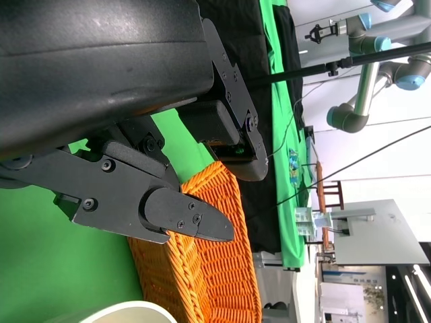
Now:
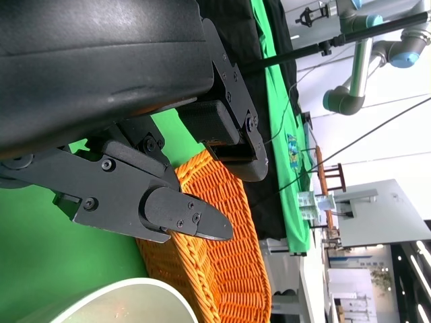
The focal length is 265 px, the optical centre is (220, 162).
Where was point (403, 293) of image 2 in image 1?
[395, 313]
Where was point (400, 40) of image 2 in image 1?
[407, 62]
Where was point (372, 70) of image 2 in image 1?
[378, 90]
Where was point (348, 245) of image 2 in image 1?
[342, 264]
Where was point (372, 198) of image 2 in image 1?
[370, 217]
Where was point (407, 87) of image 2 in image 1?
[412, 108]
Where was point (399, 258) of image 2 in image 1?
[393, 276]
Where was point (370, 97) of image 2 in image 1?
[374, 115]
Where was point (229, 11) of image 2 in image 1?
[241, 26]
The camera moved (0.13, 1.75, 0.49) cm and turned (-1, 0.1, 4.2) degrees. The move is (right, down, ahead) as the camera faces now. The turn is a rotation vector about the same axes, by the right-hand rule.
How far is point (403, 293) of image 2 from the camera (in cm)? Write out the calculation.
Match in image 1: (395, 313)
Lens distortion: small
Without the rotation = (395, 313) rotated by (1, -0.1, -4.2) degrees = (403, 294)
Shift in y = 294 - 293 = 1 px, too small to triangulate
Estimated depth ~ 481.6 cm
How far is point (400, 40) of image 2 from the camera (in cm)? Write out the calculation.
Match in image 1: (407, 62)
Lens distortion: small
Without the rotation = (407, 62) rotated by (1, -0.1, -4.2) degrees = (400, 43)
Shift in y = 43 - 40 = 3 px, too small to triangulate
Estimated depth ~ 134.9 cm
